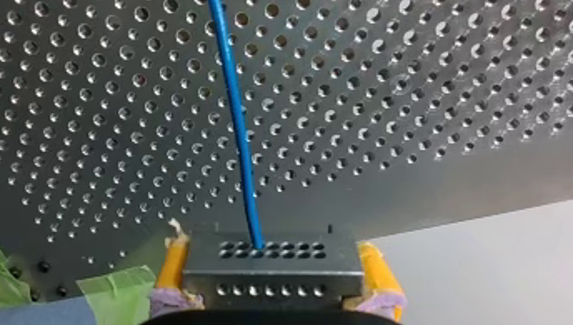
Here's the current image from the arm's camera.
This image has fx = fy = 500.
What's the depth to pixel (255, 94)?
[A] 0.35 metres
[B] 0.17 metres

[A] 0.35 metres

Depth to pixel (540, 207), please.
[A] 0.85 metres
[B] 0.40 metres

[B] 0.40 metres

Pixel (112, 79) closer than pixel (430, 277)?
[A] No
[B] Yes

[B] Yes

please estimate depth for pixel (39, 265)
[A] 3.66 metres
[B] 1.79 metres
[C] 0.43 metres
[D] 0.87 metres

[C] 0.43 metres

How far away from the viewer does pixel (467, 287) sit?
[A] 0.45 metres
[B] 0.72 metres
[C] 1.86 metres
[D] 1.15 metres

[A] 0.45 metres

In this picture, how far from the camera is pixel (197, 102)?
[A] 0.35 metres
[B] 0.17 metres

[A] 0.35 metres

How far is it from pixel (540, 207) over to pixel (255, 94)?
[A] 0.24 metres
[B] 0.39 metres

[A] 0.24 metres

